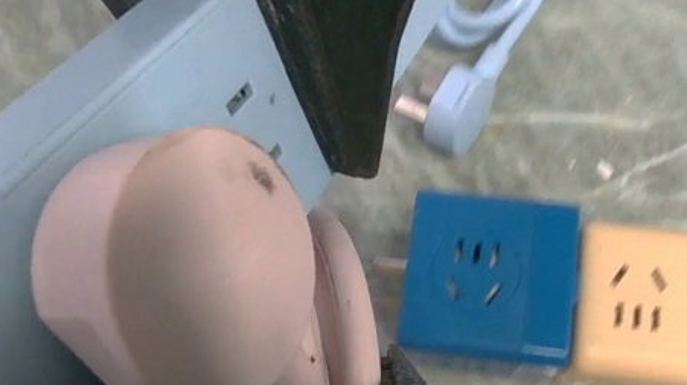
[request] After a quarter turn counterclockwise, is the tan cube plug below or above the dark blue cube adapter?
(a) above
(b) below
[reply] a
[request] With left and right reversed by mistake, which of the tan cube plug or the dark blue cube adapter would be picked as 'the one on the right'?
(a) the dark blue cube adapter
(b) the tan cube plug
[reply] a
